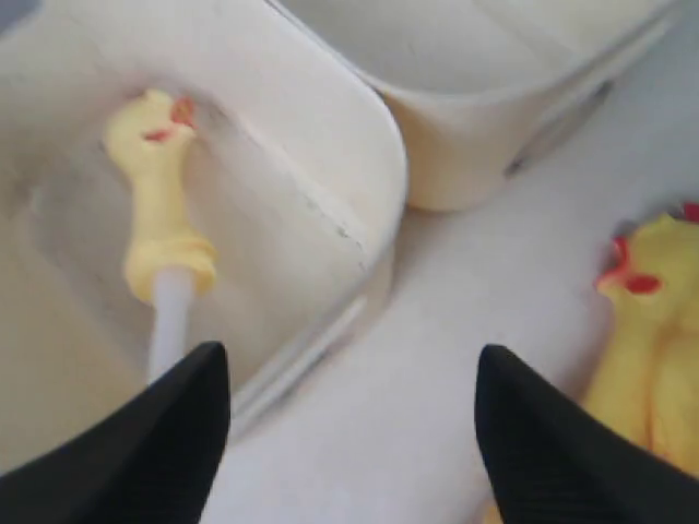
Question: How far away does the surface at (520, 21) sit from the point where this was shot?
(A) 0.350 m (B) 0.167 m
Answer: A

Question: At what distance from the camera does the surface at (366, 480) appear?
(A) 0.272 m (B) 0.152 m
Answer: A

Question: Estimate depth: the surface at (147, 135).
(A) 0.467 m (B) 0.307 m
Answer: B

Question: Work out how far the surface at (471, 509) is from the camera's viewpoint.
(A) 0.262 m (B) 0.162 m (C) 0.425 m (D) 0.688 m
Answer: A

